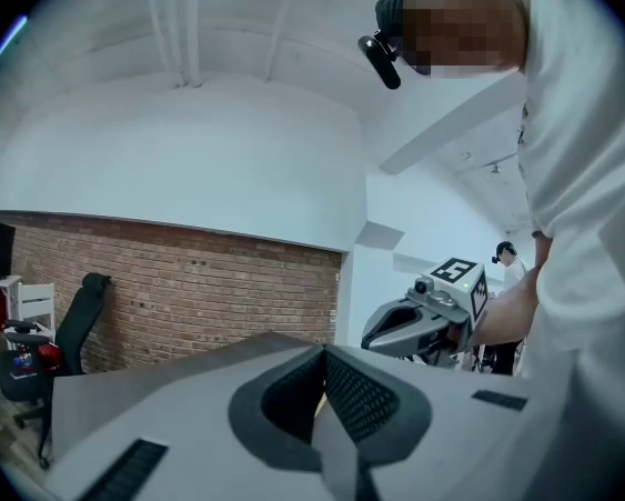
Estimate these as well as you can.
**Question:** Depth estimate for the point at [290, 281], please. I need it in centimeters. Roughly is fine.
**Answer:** ~123 centimeters

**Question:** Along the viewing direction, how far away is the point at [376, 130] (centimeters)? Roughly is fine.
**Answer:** ~128 centimeters

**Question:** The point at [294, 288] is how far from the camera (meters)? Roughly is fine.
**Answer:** ~1.23 meters

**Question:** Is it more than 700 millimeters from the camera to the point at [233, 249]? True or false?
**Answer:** True

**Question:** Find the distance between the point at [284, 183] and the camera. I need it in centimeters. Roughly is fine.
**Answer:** ~117 centimeters

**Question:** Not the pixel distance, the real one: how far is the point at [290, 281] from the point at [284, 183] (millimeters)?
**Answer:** ~717 millimeters

